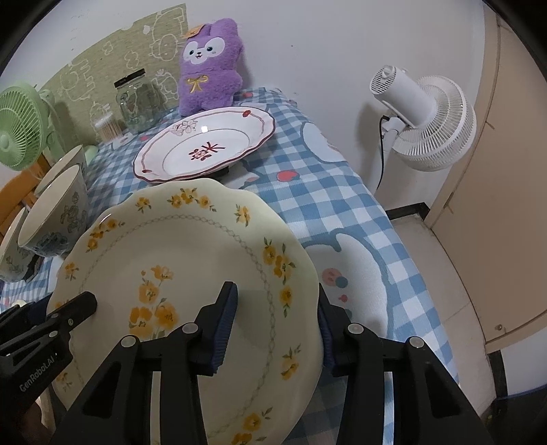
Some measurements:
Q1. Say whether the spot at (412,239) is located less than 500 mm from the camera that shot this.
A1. no

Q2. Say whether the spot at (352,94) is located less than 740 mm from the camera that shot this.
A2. yes

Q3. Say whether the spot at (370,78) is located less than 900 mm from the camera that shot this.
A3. yes

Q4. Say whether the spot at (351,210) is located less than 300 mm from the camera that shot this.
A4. yes

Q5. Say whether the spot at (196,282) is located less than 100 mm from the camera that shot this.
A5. no

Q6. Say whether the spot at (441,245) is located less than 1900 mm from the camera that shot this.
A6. yes

